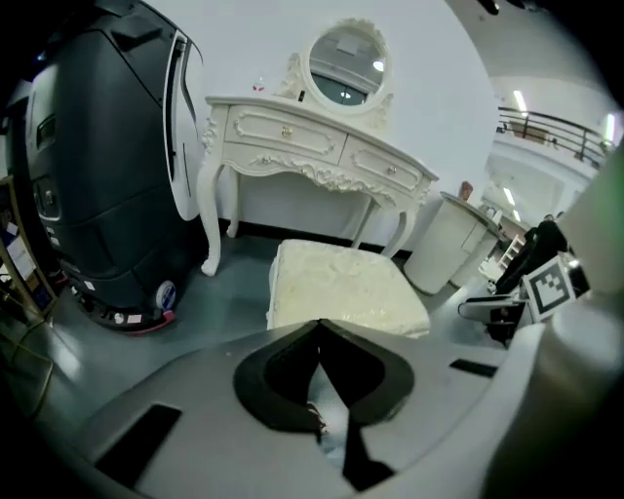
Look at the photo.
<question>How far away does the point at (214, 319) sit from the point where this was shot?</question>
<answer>518mm.</answer>
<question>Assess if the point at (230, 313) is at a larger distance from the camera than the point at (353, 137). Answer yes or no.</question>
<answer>Yes.</answer>
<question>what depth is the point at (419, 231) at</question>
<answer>1242mm.</answer>
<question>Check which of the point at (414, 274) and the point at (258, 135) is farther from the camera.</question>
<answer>The point at (414, 274).</answer>
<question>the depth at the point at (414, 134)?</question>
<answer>727mm.</answer>
